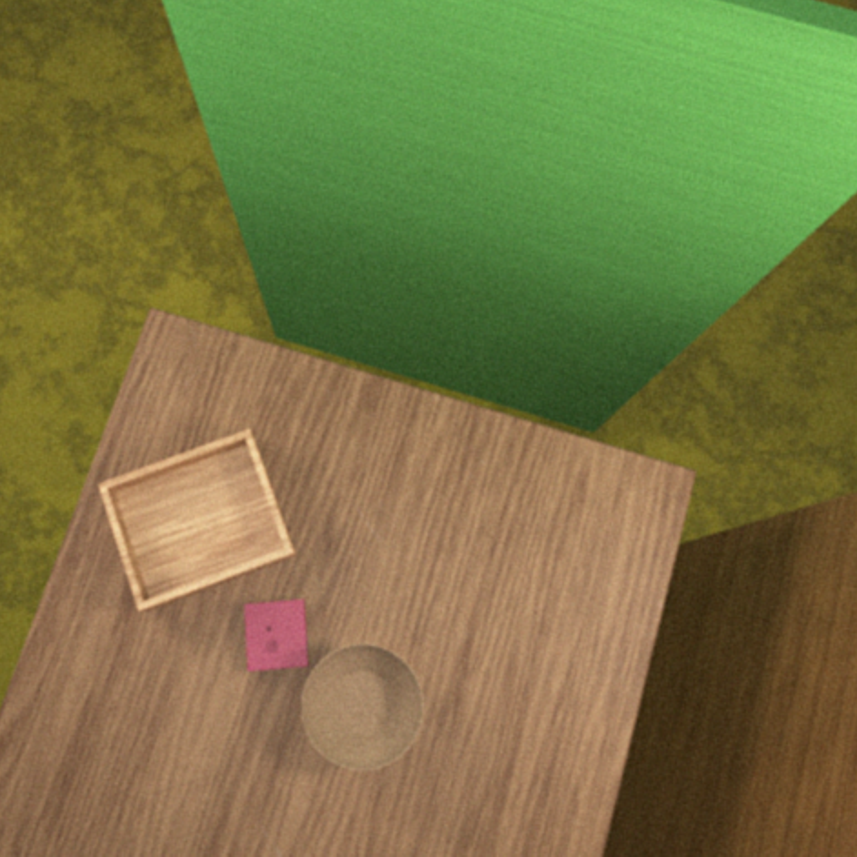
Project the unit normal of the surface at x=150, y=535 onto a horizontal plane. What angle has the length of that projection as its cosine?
~90 deg.
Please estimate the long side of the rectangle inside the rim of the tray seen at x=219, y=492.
~149 mm.
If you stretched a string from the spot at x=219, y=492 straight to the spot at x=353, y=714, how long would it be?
~265 mm.
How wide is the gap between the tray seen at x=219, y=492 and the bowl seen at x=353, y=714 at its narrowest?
~104 mm.
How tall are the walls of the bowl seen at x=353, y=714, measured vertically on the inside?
~36 mm.
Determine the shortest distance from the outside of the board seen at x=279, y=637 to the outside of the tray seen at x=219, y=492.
~29 mm.
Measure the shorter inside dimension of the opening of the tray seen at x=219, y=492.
~121 mm.
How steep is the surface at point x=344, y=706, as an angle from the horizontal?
~0 deg.
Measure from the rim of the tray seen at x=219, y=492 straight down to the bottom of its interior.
~33 mm.
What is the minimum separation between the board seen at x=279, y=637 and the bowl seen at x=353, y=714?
~21 mm.
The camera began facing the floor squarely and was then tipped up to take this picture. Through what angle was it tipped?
~12 deg.
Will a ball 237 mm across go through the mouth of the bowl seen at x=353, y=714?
No.
